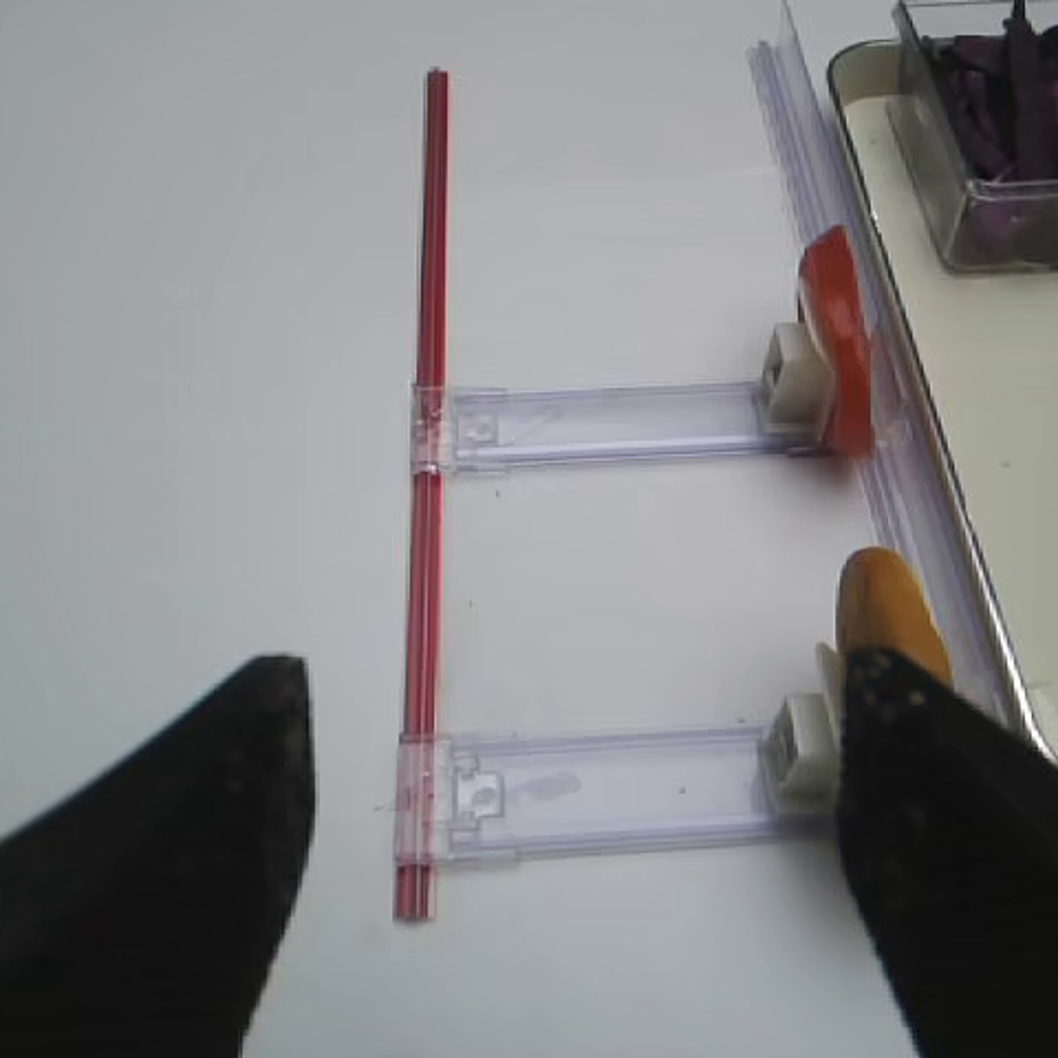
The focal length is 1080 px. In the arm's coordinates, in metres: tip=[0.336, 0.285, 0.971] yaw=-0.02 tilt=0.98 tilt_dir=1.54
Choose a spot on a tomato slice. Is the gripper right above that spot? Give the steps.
Tomato slice: at (834, 314)
Going straight down, the gripper lands at: (559, 1024)
Offset right in the image ≈ 0.094 m
Offset up in the image ≈ 0.207 m
Image right, in the arm's axes = (cos(yaw), sin(yaw)) = (cos(-0.02), sin(-0.02)) = (1.000, -0.020)
Image up, in the arm's axes = (-sin(yaw), cos(yaw)) = (0.020, 1.000)
Move = offset right × image right + offset up × image up = 0.094 × (1.000, -0.020) + 0.207 × (0.020, 1.000) = (0.098, 0.205) m
Goal = tip + move = (0.336, 0.285) + (0.098, 0.205) = (0.434, 0.490) m
Distance to move = √(0.098² + 0.205²) = 0.227 m
Lined up (within 0.02 m)? 0.227 ≥ 0.02, so no
